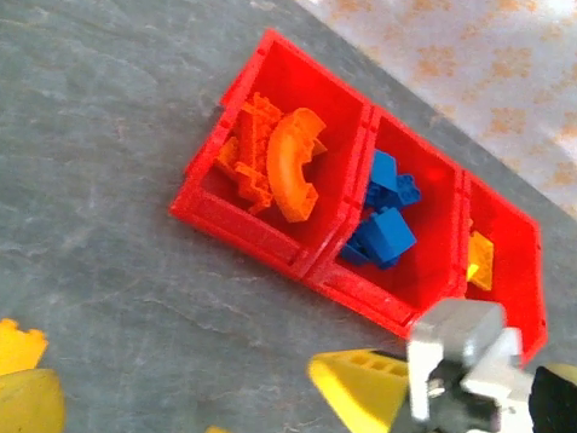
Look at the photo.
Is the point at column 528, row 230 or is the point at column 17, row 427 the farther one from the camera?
Looks like the point at column 528, row 230.
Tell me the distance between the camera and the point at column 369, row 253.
Looks like 17.2 in.
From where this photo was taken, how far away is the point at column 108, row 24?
Roughly 16.6 in.
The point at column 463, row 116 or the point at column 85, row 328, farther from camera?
The point at column 463, row 116 is the more distant one.
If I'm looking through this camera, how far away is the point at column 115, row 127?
The point at column 115, row 127 sits about 15.2 in away.
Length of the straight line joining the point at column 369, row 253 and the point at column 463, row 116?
roughly 13.9 in
